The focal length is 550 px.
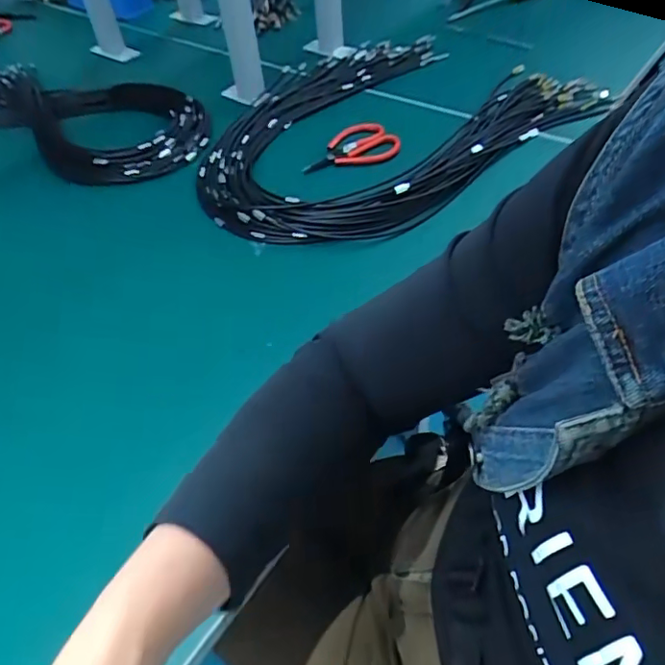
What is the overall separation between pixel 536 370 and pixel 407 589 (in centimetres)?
26.8

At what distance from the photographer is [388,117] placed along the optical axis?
2.459 feet

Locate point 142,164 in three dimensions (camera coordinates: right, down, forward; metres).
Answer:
(-0.249, -0.220, 0.722)

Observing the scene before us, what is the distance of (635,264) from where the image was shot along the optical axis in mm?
186

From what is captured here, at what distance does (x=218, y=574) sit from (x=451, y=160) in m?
0.54

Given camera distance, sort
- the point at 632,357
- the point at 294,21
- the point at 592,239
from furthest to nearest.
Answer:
the point at 294,21, the point at 592,239, the point at 632,357

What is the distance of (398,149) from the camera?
0.70 m

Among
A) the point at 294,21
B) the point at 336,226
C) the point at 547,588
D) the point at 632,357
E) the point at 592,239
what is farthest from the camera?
the point at 294,21

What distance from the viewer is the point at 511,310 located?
0.27 meters

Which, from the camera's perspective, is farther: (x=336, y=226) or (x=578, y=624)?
(x=336, y=226)

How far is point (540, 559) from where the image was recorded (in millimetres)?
242

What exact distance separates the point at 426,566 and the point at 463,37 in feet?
2.77

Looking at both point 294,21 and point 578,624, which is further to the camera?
point 294,21

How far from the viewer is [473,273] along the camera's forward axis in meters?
0.29

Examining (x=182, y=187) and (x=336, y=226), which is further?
(x=182, y=187)

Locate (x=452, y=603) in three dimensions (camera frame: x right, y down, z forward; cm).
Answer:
(7.9, 17.9, 36.4)

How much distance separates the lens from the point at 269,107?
2.542 ft

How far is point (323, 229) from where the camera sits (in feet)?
1.98

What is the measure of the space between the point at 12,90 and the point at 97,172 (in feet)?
0.95

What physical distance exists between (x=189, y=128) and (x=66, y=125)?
206mm

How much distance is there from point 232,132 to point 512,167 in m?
0.37

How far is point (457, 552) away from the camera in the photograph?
386 millimetres

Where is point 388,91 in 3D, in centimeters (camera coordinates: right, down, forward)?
(8.3, -35.4, 80.8)
